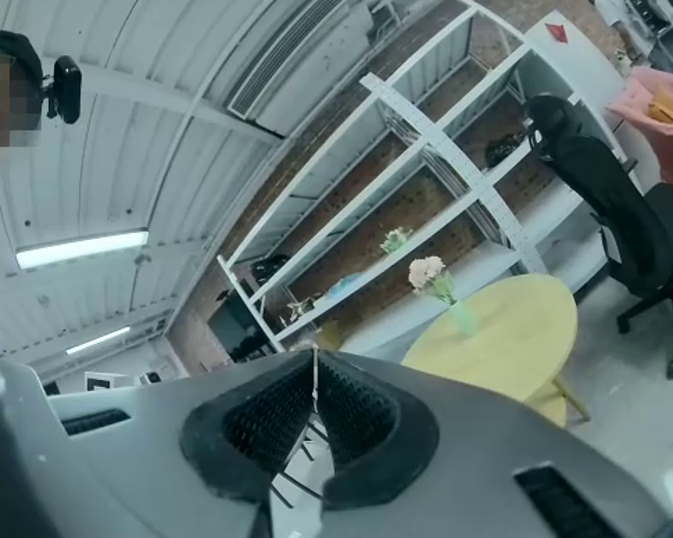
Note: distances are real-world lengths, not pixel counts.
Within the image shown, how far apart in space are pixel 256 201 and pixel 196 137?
3.444 ft

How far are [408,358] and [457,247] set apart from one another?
1.310 m

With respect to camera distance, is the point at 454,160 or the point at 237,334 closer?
the point at 454,160

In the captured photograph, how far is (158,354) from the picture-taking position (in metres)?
4.347

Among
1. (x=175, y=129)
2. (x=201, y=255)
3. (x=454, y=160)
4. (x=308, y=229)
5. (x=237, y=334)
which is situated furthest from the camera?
(x=201, y=255)

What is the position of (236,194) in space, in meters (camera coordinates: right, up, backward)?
(-1.410, 1.044, -2.654)

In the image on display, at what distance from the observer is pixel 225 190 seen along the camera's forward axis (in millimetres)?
2426

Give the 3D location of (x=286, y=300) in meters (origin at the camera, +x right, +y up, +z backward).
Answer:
(-0.606, -0.387, -2.508)

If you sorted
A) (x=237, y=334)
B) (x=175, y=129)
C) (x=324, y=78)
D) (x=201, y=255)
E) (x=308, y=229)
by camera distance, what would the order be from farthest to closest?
(x=201, y=255), (x=237, y=334), (x=308, y=229), (x=324, y=78), (x=175, y=129)

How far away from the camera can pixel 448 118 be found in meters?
0.969

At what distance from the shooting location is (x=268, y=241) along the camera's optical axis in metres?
2.170

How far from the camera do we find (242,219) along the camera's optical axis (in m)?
2.585

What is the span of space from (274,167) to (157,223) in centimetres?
162.6

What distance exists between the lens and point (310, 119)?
176.9 centimetres

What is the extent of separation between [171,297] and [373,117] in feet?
16.497

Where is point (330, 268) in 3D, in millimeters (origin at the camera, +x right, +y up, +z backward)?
(-58, 7, -2227)

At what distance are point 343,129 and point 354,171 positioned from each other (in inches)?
27.26

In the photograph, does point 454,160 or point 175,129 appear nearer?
point 454,160

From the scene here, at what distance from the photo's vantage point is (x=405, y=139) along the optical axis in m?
1.554

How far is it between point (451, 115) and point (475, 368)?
126.5cm

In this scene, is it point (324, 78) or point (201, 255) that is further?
point (201, 255)

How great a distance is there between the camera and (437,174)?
1.565 metres

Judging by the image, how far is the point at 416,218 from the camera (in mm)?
1795
